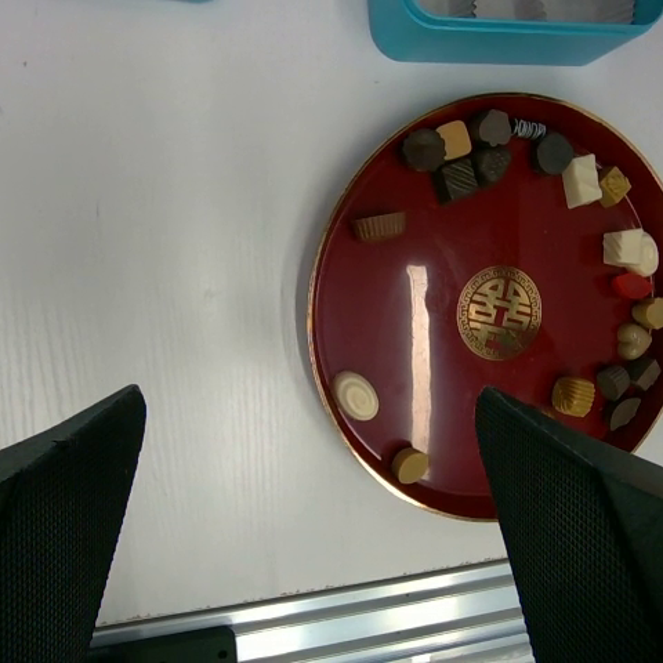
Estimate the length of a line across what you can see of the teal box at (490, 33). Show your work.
Physical size: about 17.8 cm
Endpoints: (370, 33), (642, 33)
Size in pixels = 642 - 370 = 272 px
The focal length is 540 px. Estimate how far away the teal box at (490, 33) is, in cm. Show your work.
Depth = focal length * physical size / size in pixels = 540 * 17.8 / 272 = 35.3 cm
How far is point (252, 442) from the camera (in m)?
0.369
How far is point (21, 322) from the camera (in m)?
0.327
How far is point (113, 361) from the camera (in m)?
0.342
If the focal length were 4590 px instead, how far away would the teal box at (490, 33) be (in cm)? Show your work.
Depth = focal length * physical size / size in pixels = 4590 * 17.8 / 272 = 300.4 cm
